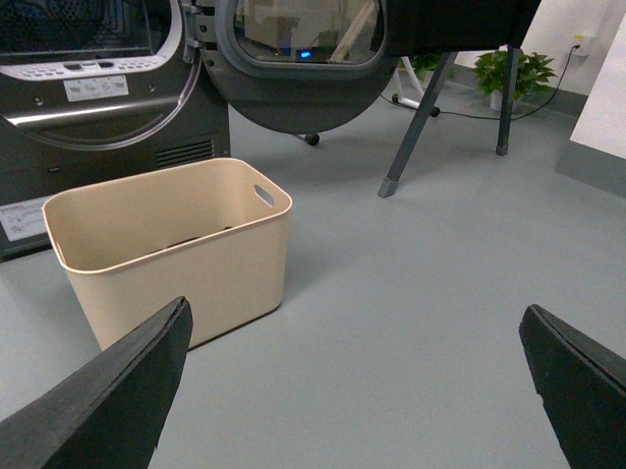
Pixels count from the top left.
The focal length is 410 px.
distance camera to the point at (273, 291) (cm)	77.7
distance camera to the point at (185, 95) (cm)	98.6
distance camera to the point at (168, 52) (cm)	95.6
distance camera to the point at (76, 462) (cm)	6.0
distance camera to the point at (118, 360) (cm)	7.4
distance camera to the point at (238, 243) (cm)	66.5
